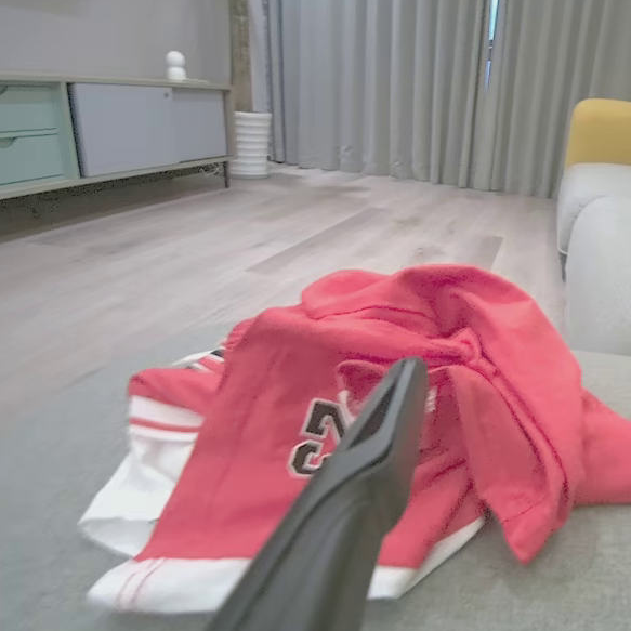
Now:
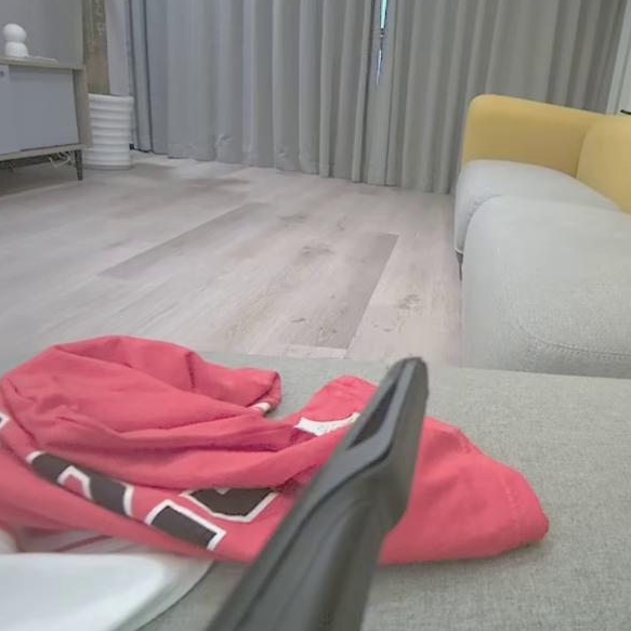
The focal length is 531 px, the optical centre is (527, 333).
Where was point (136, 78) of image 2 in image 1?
[273, 96]
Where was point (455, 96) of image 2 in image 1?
[558, 103]
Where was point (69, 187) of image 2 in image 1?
[219, 194]
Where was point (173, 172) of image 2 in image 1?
[303, 181]
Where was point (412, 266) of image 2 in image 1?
[517, 267]
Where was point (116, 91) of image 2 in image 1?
[257, 108]
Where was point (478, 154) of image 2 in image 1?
[582, 157]
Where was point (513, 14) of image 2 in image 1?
[618, 18]
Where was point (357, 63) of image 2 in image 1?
[467, 74]
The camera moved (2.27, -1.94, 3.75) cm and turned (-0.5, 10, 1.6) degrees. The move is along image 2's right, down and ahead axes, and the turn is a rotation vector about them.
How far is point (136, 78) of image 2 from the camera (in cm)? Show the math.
In image 1: (273, 96)
Lens distortion: too large to triangulate
Depth: about 308.3 cm
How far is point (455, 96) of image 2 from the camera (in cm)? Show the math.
In image 1: (558, 103)
Lens distortion: small
With the camera's turn undone = (558, 103) rotated by (0.5, -10, -1.6) degrees = (458, 97)
Disparity in x = 458 - 455 = 3 px, too small to triangulate
Depth: about 339.3 cm
